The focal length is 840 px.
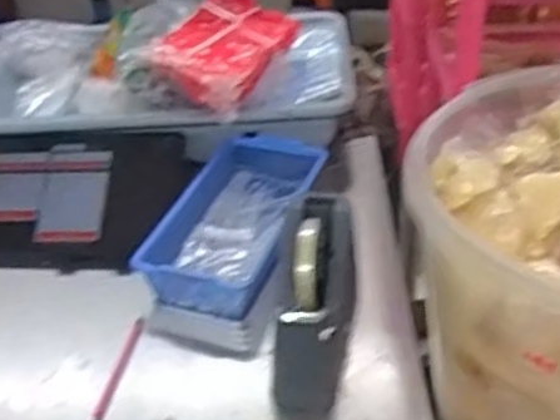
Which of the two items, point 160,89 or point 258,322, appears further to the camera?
point 160,89

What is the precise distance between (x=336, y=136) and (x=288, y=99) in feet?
0.308

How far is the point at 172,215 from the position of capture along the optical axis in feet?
2.977

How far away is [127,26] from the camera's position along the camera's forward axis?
1027 mm

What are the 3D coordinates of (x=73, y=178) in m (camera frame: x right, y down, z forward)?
(-0.243, -0.037, 0.973)

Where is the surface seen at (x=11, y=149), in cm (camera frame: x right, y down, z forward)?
(-32.2, -7.2, 98.9)

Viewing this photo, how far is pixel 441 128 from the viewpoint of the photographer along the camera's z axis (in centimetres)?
70.0

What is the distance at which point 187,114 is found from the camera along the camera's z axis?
96.7 centimetres

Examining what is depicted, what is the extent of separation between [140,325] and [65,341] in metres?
0.078

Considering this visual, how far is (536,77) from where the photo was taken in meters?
0.710

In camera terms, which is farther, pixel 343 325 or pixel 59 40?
pixel 59 40

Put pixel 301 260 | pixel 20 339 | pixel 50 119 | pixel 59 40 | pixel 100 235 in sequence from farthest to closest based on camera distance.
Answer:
pixel 59 40
pixel 50 119
pixel 100 235
pixel 20 339
pixel 301 260

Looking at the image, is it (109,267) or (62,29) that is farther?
(62,29)

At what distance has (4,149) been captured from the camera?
98.7cm

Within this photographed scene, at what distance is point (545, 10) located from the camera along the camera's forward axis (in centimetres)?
96.7

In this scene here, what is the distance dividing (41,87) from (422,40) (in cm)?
49.9

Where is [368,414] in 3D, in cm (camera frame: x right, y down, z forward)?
(7.9, 18.3, 76.4)

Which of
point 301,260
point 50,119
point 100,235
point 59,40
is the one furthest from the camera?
point 59,40

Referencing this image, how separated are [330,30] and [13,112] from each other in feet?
1.414

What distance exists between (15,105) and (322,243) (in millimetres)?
510

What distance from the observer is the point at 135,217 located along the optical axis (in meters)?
0.944

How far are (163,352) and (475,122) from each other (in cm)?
37.2

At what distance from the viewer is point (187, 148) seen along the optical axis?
38.41 inches
